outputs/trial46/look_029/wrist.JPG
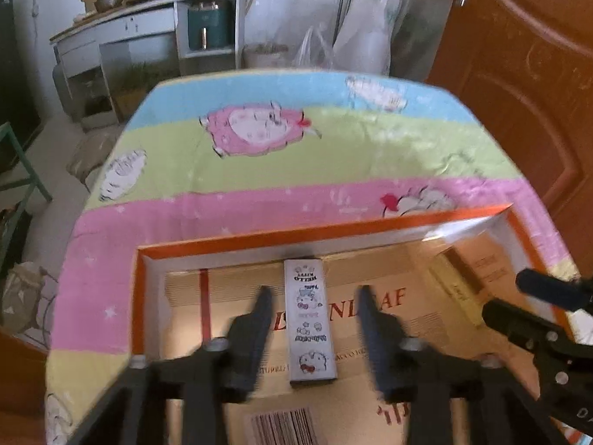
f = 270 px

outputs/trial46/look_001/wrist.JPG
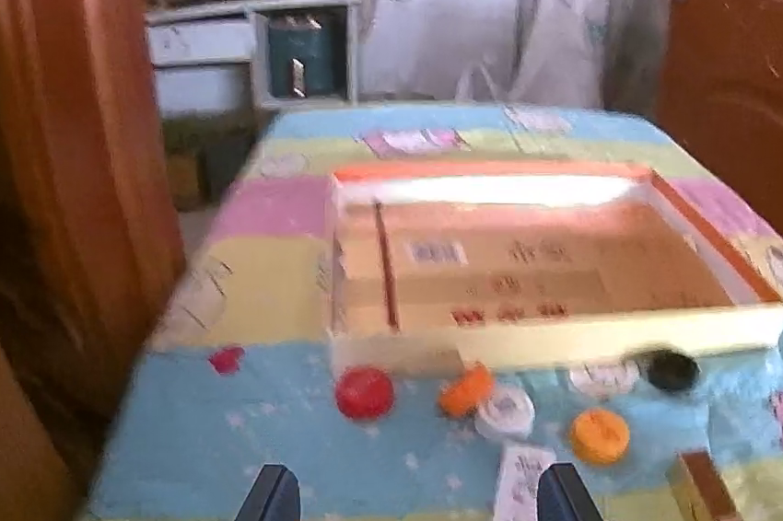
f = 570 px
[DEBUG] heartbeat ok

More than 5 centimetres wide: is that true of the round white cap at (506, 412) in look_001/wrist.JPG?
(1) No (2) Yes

(1)

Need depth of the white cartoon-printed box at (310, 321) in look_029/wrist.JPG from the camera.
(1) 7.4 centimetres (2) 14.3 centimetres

(2)

